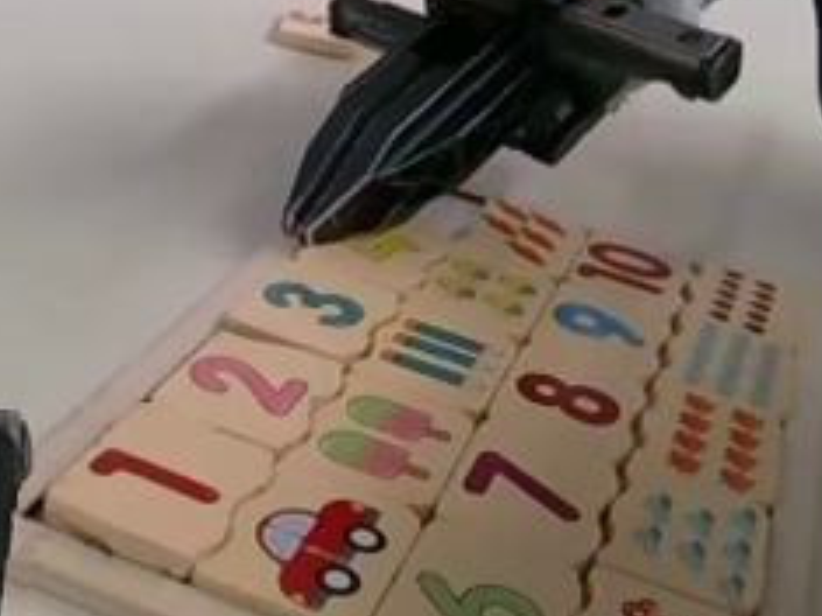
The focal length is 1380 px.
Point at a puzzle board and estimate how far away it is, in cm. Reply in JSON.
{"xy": [470, 474], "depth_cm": 24.7}
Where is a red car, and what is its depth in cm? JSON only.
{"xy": [313, 544], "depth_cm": 22.0}
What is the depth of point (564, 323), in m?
0.308
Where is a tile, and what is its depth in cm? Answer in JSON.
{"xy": [159, 491], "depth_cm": 22.3}
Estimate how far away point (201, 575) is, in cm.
20.9
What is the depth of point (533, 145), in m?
0.348
